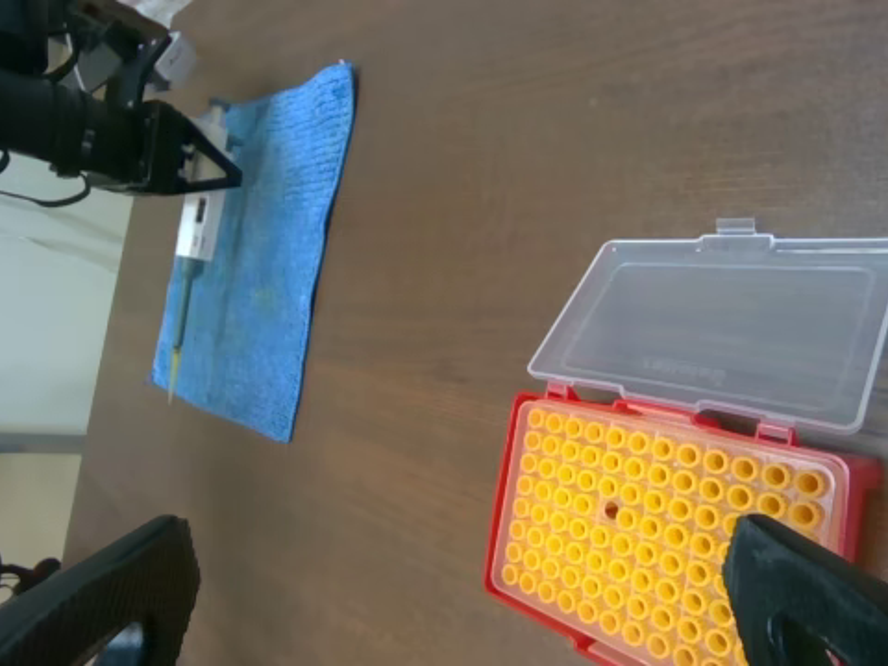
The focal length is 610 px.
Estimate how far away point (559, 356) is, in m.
0.308
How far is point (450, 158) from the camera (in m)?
0.389
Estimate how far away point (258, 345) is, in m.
0.521
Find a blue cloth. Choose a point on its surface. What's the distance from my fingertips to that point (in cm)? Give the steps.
Where the fingertips would meet: at (460, 523), depth ≈ 9.9 cm
Blue cloth: at (287, 128), depth ≈ 54.0 cm
Forward = object depth − fingertip depth = 54.0 − 9.9 = 44.1 cm
Right of the fingertips ≈ -15.3 cm
Down from the fingertips ≈ -21.7 cm
Total distance = √(forward² + right² + down²) = √(44.1² + (-15.3)² + (-21.7)²) = 51.5 cm
